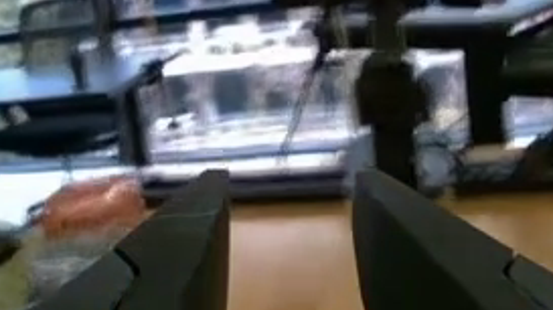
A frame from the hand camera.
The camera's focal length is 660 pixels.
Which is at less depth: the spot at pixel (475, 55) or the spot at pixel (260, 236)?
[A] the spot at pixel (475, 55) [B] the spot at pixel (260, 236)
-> B
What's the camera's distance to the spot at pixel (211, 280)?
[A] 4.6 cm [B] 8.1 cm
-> B
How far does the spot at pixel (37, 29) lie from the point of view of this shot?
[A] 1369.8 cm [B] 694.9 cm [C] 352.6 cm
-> C
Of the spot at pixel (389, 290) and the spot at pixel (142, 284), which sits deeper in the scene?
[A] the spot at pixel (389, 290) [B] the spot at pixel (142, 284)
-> A
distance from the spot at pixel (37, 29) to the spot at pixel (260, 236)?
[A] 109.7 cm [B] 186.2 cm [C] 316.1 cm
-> C
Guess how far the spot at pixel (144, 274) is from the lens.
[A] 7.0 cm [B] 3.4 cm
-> A
